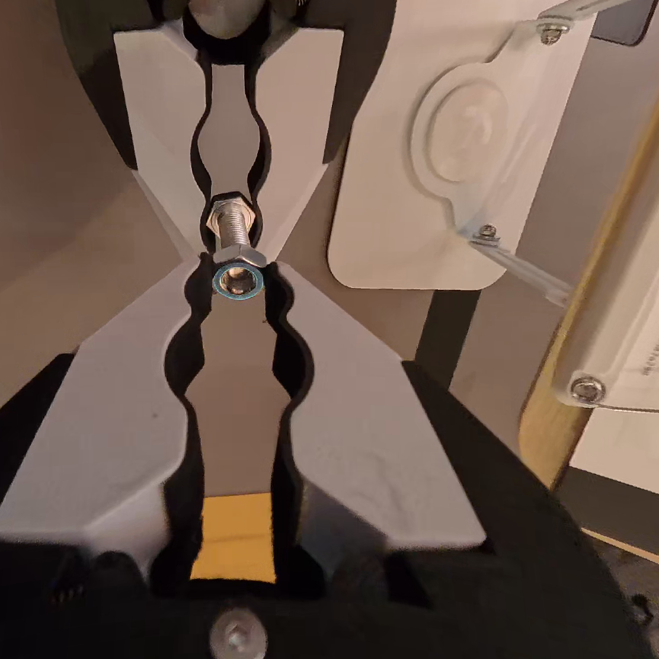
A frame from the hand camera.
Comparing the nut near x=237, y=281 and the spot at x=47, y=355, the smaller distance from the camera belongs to the nut near x=237, y=281.
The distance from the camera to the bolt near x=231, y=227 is 161 millimetres.
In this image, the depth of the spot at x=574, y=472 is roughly 244 millimetres.
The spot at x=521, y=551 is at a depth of 69 millimetres.
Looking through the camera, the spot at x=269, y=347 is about 352 millimetres away.
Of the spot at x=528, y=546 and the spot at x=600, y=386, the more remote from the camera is the spot at x=600, y=386.
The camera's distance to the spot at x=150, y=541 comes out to 67 millimetres.
